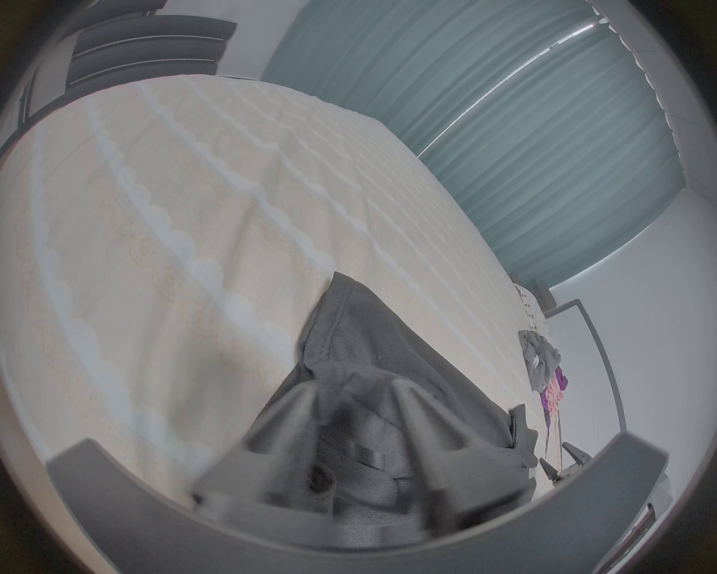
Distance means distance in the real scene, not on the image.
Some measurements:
Next, the distance between the spot at pixel (x=324, y=296) and the spot at pixel (x=206, y=249). Round it.
~3 inches.
What distance separates the spot at pixel (x=511, y=355) from the spot at pixel (x=319, y=194)? Round it.
~22 inches.
Work out how far the spot at pixel (x=221, y=425) is from the camera's viewpoint. Round it.
~3 inches.
